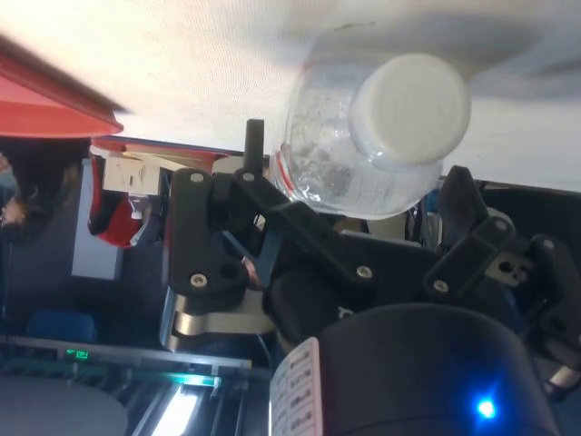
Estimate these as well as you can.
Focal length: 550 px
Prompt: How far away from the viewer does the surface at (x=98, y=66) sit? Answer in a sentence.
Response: In camera coordinates, the surface at (x=98, y=66) has a depth of 28.6 centimetres.

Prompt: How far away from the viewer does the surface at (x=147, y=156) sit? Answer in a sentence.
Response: In camera coordinates, the surface at (x=147, y=156) has a depth of 135.7 centimetres.

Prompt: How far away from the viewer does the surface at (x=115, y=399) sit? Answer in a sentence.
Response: In camera coordinates, the surface at (x=115, y=399) has a depth of 396.5 centimetres.

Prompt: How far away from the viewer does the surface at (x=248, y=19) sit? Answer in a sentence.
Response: In camera coordinates, the surface at (x=248, y=19) has a depth of 17.9 centimetres.

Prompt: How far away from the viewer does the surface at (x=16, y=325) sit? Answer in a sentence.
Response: In camera coordinates, the surface at (x=16, y=325) has a depth of 454.6 centimetres.

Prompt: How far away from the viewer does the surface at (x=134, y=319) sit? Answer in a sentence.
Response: In camera coordinates, the surface at (x=134, y=319) has a depth of 454.2 centimetres.

